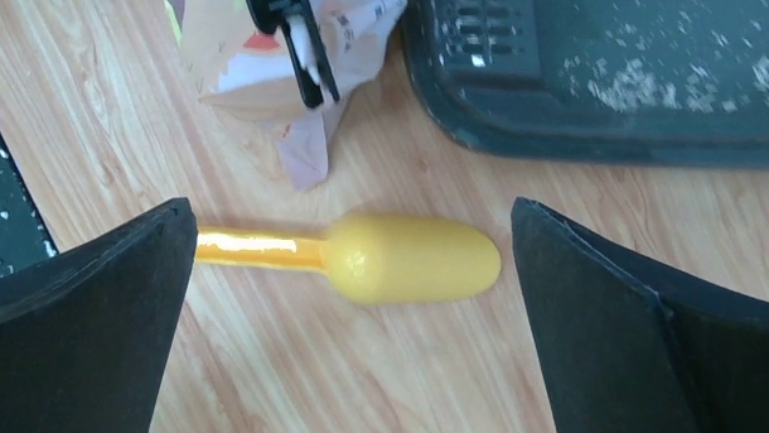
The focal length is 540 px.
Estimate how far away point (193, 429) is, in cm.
38.5
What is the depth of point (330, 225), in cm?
36.8
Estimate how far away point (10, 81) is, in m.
0.384
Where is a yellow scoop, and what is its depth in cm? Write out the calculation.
Position in the image: (393, 259)
Edge pixels: (347, 216), (347, 297)
Size in pixels = 297 - 216 = 81 px
Actual size ≈ 5.1 cm
Distance from the camera = focal length × actual size / size in pixels = 540 × 5.1 / 81 = 34.0 cm
